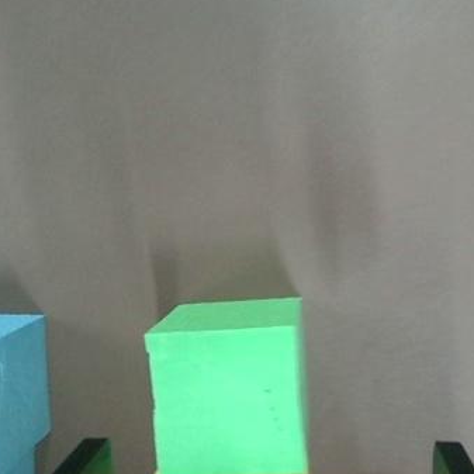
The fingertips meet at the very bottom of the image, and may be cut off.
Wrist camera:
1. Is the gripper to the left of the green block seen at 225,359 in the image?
No
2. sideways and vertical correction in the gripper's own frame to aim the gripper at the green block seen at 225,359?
21 mm to the left and 23 mm up
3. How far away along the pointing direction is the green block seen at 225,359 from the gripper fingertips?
47 mm
